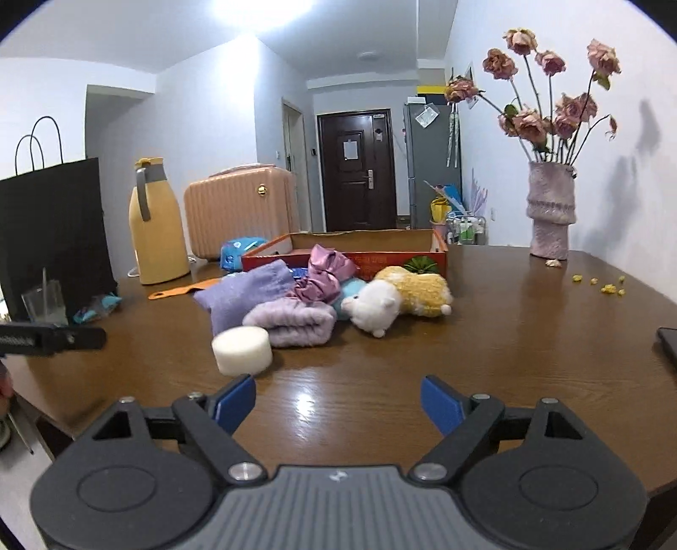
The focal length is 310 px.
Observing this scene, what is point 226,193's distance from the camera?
76.0 centimetres

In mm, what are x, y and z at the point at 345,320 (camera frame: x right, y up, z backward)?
(7, -20, -408)

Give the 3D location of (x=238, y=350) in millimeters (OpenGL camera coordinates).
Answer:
(-98, -43, -291)

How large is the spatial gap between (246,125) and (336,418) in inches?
126.46

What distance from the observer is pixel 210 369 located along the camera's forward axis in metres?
0.31

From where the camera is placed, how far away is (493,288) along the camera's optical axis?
1.589 feet

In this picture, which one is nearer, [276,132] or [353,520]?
[353,520]

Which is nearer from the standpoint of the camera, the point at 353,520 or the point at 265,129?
the point at 353,520

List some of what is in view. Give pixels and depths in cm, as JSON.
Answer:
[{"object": "vase", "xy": [550, 212], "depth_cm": 59.9}, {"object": "white round sponge", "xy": [242, 350], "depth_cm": 29.1}, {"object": "purple pillow", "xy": [243, 294], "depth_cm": 39.9}, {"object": "folded lilac towel", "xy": [292, 322], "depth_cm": 34.0}, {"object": "orange cardboard box", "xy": [394, 256], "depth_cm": 44.1}, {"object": "satin scrunchie", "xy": [326, 271], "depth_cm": 41.1}]

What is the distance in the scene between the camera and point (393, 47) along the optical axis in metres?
2.94

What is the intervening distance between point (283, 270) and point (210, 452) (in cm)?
39.3

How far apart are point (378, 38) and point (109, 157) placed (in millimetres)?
3730

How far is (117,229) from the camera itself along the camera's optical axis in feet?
11.06

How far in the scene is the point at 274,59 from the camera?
113.56 inches

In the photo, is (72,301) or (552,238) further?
(552,238)

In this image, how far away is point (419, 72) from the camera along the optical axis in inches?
121.01

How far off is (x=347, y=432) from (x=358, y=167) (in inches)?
201.37

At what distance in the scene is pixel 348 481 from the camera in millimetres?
52
